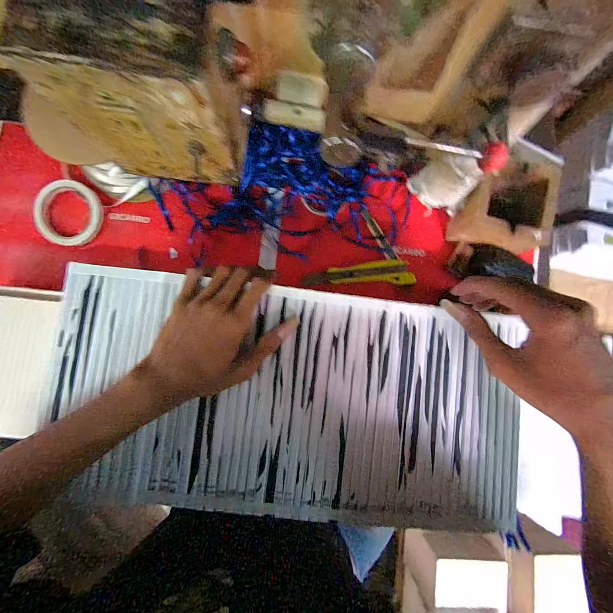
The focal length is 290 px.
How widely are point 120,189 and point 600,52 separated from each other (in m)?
1.522

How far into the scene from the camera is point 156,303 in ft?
0.976

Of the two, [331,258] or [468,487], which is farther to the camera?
[331,258]

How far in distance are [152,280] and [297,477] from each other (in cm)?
25.2

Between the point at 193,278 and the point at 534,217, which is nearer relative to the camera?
the point at 193,278

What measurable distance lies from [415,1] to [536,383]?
288 millimetres

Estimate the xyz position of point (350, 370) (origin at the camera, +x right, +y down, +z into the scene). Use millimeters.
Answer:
(46, 67, 299)

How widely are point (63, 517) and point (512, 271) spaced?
1.981 feet

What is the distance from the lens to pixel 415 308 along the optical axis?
31.1 cm

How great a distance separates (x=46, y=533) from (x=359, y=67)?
454 millimetres

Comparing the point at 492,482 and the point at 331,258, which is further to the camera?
the point at 331,258

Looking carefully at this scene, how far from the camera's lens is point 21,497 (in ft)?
0.779

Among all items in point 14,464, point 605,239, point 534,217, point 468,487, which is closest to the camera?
point 14,464

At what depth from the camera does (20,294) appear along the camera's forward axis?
0.445 m

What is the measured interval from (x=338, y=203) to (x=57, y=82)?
358 millimetres

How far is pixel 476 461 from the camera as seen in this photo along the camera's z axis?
30.3cm

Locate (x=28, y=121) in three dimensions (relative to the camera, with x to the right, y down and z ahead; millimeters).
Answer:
(-332, -222, 341)

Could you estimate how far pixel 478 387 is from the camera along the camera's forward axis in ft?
1.011

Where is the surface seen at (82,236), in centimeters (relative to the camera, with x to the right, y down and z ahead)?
(-35.4, -11.0, 45.1)

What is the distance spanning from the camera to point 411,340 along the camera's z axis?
307mm

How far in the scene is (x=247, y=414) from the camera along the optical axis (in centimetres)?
29.3

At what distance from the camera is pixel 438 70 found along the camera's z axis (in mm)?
251

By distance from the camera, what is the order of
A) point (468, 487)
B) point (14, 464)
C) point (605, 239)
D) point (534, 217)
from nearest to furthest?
point (14, 464) < point (468, 487) < point (534, 217) < point (605, 239)
